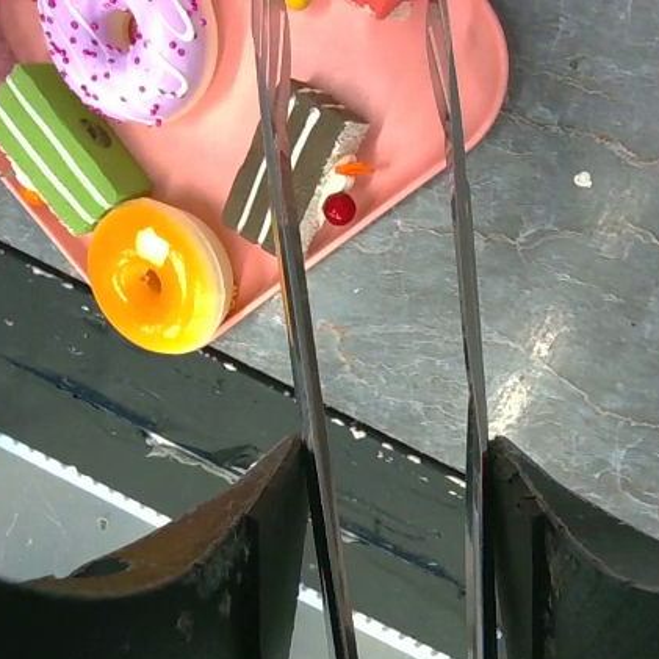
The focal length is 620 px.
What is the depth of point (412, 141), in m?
0.25
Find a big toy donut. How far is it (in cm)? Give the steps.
Location: (136, 58)
Edges: (54, 62), (213, 62)
Apparent size = 213 - 54 = 159 px
True size ~ 6.2 cm
Depth = focal length * true size / apparent size = 620 * 6.2 / 159 = 24.2 cm
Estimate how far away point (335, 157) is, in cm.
24.0
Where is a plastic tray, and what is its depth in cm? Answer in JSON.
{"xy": [367, 61], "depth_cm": 24.4}
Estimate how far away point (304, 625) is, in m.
0.38
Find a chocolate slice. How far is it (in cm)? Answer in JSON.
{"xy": [329, 132], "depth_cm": 23.4}
